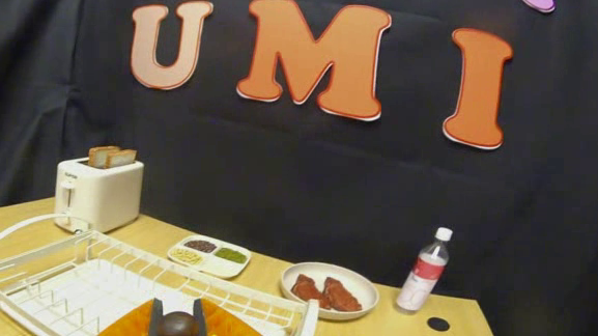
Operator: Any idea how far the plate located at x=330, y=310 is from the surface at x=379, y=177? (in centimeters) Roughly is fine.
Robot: 34
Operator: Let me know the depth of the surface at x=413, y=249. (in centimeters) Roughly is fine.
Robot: 73
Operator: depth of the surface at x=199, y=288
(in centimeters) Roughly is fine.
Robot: 49
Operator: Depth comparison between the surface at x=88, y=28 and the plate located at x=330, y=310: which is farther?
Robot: surface at x=88, y=28
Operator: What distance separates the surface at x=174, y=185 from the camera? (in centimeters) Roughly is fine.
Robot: 87
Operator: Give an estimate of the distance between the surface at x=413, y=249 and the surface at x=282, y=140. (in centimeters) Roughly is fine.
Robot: 42
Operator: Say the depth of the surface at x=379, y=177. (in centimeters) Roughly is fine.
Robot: 74
